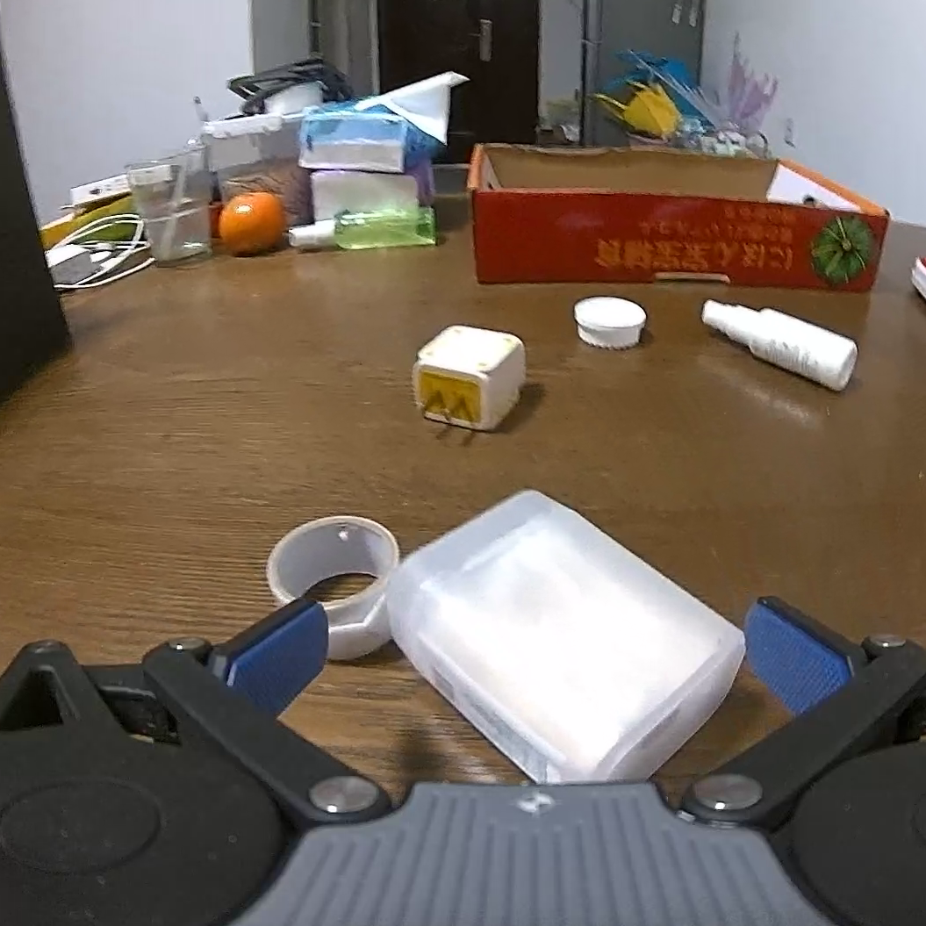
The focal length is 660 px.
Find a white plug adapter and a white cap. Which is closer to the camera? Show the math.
White plug adapter: pixel (469, 377), depth ≈ 29.3 cm
White cap: pixel (609, 319), depth ≈ 37.9 cm
Depths: 29.3 < 37.9
Closer: white plug adapter
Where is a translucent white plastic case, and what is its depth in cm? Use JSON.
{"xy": [563, 633], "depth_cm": 15.6}
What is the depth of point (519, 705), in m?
0.143
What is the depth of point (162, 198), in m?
0.513
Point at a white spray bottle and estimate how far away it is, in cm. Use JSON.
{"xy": [782, 345], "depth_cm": 35.3}
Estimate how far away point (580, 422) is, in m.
0.315
